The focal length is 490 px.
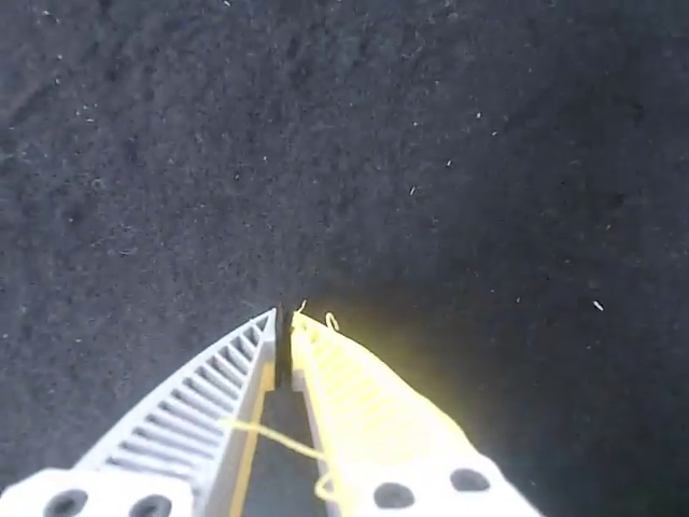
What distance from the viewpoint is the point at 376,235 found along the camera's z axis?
0.146m

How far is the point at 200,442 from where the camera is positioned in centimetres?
8.6

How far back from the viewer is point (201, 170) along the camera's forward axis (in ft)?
0.499

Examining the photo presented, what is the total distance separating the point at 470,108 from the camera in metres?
0.146

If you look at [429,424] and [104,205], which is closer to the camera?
[429,424]

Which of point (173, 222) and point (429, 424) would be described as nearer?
point (429, 424)

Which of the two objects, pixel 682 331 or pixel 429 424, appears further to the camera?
pixel 682 331

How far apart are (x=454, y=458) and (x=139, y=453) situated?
5.2 centimetres

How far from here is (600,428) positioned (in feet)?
0.452

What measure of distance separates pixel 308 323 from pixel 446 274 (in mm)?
45

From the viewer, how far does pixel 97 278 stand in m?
0.153

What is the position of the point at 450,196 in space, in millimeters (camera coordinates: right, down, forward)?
(36, -16, 145)

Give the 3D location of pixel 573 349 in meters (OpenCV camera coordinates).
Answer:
(0.069, 0.028, 0.140)

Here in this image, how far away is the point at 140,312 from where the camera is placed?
15.1cm

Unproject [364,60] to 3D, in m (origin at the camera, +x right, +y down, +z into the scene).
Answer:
(0.011, -0.058, 0.150)

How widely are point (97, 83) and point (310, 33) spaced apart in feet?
0.230

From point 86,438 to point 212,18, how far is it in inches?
5.35

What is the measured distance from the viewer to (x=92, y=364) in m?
0.151

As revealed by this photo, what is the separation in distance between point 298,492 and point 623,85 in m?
0.153

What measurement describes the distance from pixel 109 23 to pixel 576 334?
0.173 meters

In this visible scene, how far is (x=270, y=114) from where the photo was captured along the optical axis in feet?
0.497
